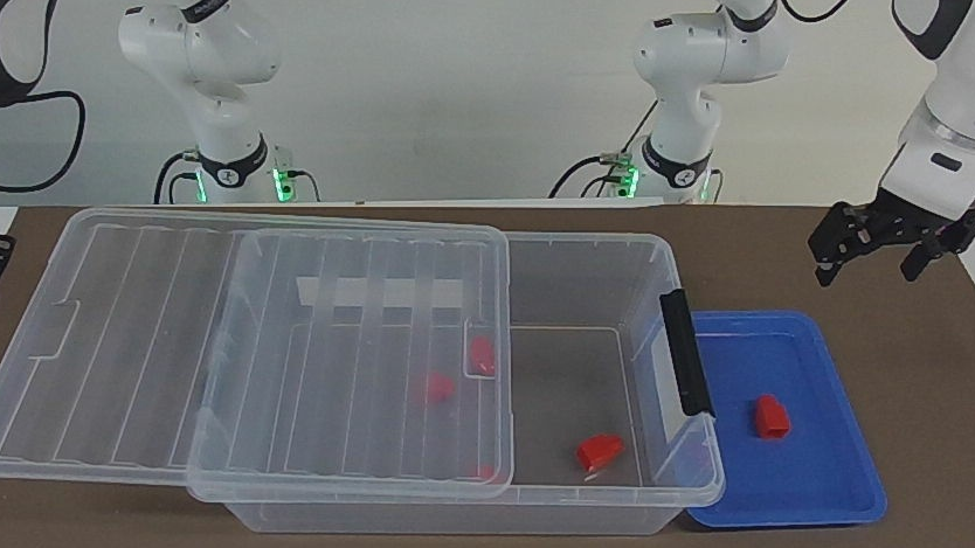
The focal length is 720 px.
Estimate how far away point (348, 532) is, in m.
0.905
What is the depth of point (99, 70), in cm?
168.7
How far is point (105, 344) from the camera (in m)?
0.841
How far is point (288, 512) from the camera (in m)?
0.917
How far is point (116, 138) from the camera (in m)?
1.847
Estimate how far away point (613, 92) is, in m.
1.810
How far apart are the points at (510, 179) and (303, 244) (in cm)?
118.3
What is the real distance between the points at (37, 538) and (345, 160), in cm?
130.5
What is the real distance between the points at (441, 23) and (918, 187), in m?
1.288
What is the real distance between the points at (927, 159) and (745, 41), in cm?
62.5
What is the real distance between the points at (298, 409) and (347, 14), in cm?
114.6
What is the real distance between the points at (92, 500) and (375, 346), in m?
0.426
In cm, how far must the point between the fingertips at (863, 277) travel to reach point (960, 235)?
9.2
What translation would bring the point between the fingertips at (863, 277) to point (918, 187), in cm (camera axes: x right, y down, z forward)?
-6.4, -5.3, -19.0
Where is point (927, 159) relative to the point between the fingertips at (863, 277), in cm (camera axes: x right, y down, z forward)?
-5.5, -7.6, -18.6
